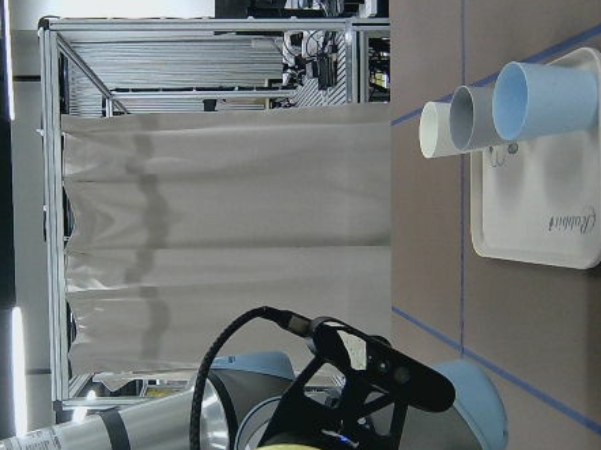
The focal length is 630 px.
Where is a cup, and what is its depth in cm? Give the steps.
Location: (540, 99)
Opposite edges: (545, 65), (545, 135)
Apparent span = 135 - 65 = 70 px
Real span: about 6.5 cm
Depth = focal length * real span / apparent span = 630 * 6.5 / 70 = 58.5 cm
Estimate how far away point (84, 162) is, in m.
1.921
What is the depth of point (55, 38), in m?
1.923
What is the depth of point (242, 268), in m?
1.938
